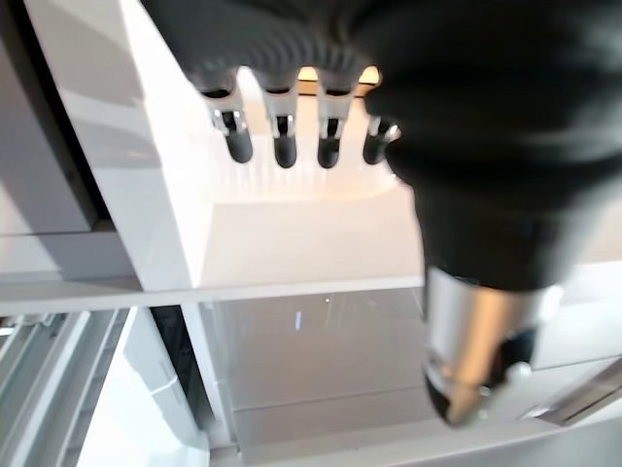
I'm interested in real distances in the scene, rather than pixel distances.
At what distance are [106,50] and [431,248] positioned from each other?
188 millimetres

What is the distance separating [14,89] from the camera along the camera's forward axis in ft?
0.554

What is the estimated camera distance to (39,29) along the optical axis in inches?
5.75

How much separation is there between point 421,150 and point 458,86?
0.045 feet

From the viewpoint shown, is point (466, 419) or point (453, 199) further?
point (466, 419)

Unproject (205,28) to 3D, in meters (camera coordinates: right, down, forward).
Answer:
(-0.025, -0.050, 0.070)

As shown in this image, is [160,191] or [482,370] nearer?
[482,370]

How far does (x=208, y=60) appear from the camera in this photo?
8.3cm

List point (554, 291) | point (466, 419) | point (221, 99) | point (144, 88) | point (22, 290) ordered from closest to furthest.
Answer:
1. point (554, 291)
2. point (466, 419)
3. point (221, 99)
4. point (144, 88)
5. point (22, 290)

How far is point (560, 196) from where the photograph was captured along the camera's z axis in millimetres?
52

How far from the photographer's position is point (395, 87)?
0.060m

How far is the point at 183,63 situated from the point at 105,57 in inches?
4.42

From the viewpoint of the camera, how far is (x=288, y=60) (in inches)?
3.11

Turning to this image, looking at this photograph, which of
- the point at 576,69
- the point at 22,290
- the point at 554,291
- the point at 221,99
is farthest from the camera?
the point at 22,290

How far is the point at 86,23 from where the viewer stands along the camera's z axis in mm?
148

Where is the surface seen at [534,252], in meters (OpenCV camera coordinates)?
(0.042, 0.000, 0.059)

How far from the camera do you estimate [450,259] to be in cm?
6.8

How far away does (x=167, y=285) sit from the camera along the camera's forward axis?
0.855ft

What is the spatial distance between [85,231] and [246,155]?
6.45 inches

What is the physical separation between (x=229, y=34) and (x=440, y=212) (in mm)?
62

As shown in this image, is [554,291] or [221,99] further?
[221,99]

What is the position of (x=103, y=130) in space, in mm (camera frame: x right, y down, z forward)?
(-125, -70, 180)

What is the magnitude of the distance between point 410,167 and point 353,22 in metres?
0.030
